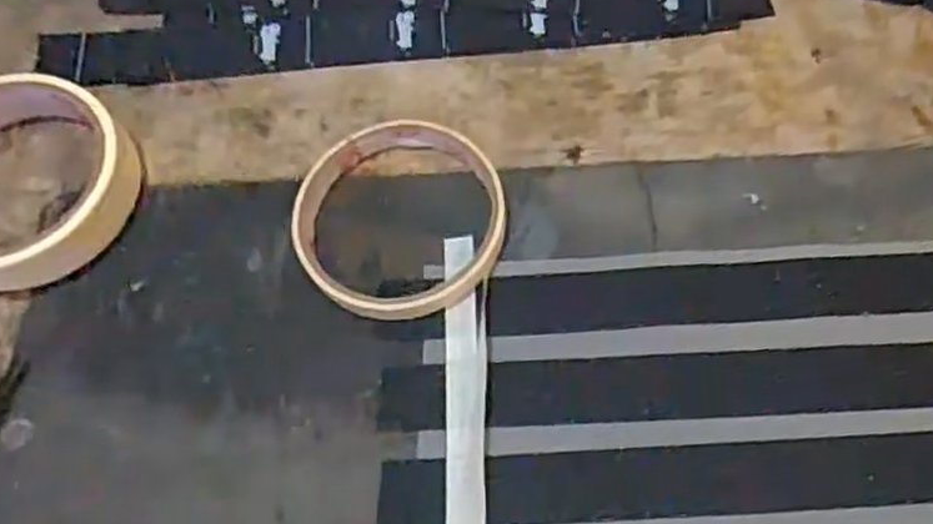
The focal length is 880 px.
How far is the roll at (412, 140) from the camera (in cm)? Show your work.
Endpoints: (291, 218), (509, 218)
Actual span ≈ 9.0 cm
Span in pixels = 509 - 291 = 218 px
Depth = focal length × actual span / span in pixels = 880 × 9.0 / 218 = 36.3 cm
